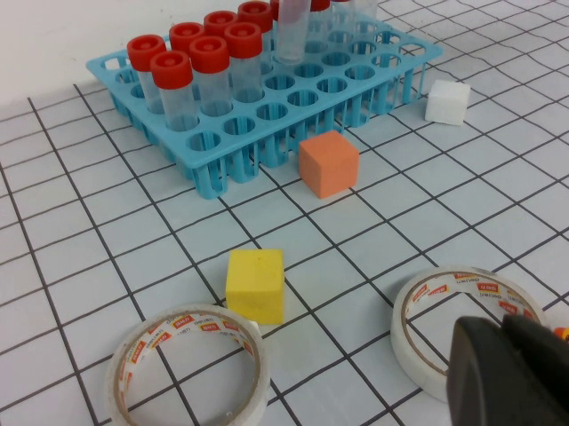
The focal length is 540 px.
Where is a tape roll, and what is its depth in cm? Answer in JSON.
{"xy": [206, 319], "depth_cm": 33.3}
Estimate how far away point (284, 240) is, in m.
0.398
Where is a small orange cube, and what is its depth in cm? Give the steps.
Position in the image: (329, 160)
Edge pixels: (300, 175), (358, 151)
Size in the image = √((358 - 300)² + (175 - 151)²) = 63 px
Real size ≈ 5.2 cm
Depth = focal length · real size / size in the image = 540 · 5.2 / 63 = 44.6 cm
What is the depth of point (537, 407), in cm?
7.7
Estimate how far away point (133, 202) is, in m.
0.433
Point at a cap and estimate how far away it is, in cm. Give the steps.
Position in the image: (143, 48)
Edge pixels: (130, 59), (165, 45)
Size in the image = √((165 - 130)² + (59 - 45)²) = 38 px
Real size ≈ 2.8 cm
Depth = focal length · real size / size in the image = 540 · 2.8 / 38 = 39.8 cm
